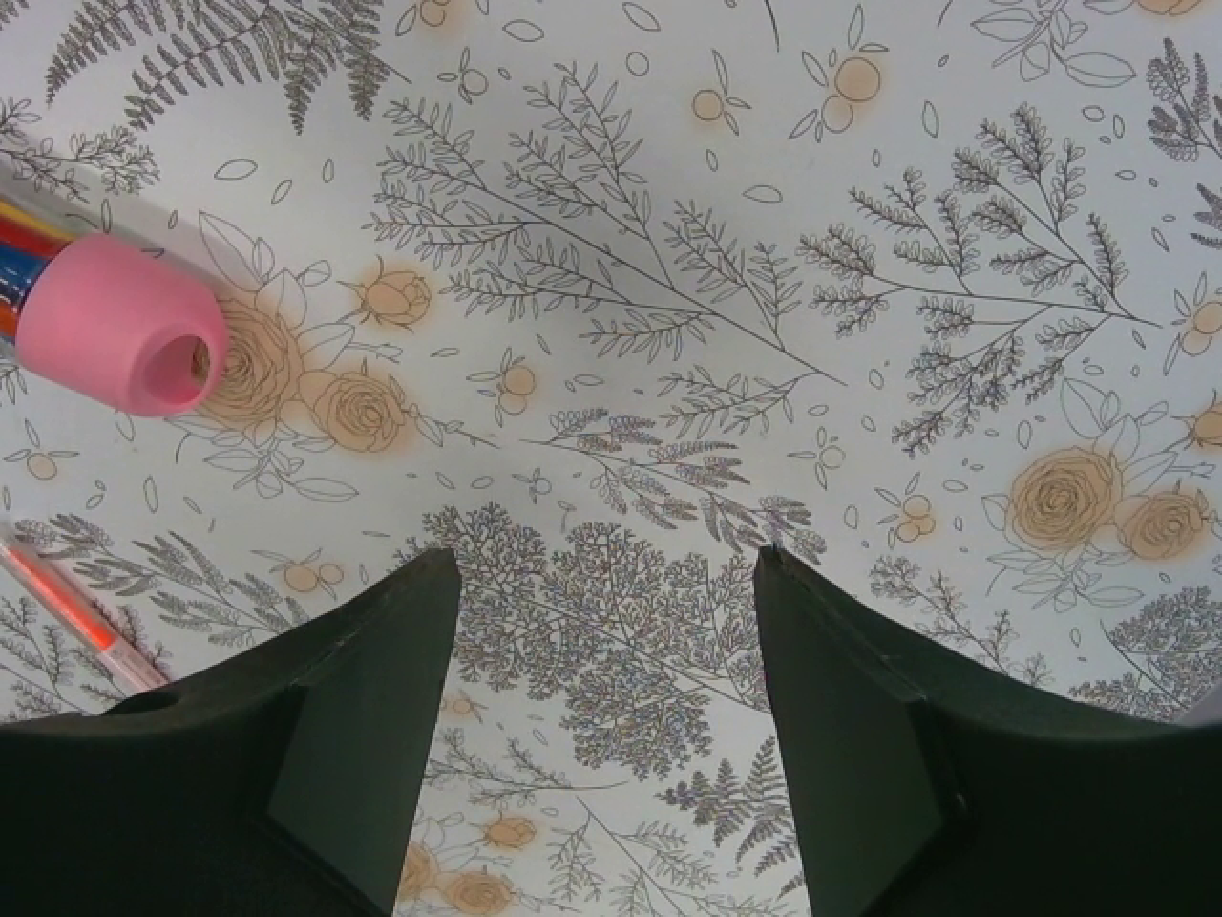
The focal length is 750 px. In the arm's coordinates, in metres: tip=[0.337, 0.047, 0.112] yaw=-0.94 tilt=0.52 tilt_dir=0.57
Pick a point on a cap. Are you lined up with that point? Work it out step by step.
Cap: at (121, 325)
Where the gripper would land: (597, 417)
Error right in the picture ≈ -0.122 m
Error up in the picture ≈ 0.038 m
Picture right, in the arm's axes = (cos(yaw), sin(yaw)) = (cos(-0.94), sin(-0.94)) = (0.590, -0.808)
Picture up, in the arm's axes = (-sin(yaw), cos(yaw)) = (0.808, 0.590)
Move = error right × picture right + error up × picture up = -0.122 × (0.590, -0.808) + 0.038 × (0.808, 0.590) = (-0.041, 0.121) m
Target = tip + move = (0.337, 0.047) + (-0.041, 0.121) = (0.296, 0.168) m
Length of the move = √((-0.041)² + 0.121²) = 0.128 m
Lined up (within 0.02 m)? 0.128 ≥ 0.02, so no
